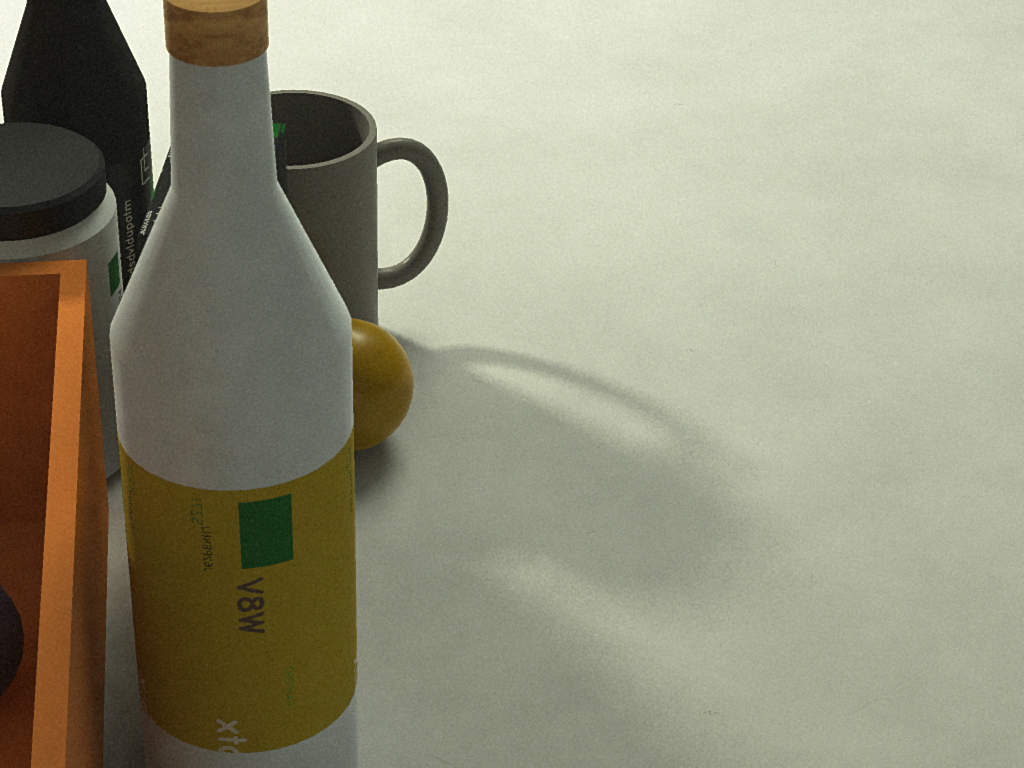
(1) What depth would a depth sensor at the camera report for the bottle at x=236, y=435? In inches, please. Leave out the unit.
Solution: 28.0
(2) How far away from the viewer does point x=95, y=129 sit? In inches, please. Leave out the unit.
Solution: 37.5
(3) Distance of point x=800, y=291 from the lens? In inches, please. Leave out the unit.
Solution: 44.0
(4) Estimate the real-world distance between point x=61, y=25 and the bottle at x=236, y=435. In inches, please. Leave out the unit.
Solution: 11.6
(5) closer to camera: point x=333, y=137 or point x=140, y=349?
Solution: point x=140, y=349
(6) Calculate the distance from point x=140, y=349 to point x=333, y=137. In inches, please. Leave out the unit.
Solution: 13.7
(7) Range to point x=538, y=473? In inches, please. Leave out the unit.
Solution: 38.9
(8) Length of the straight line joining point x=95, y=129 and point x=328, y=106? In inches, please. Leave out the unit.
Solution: 4.8
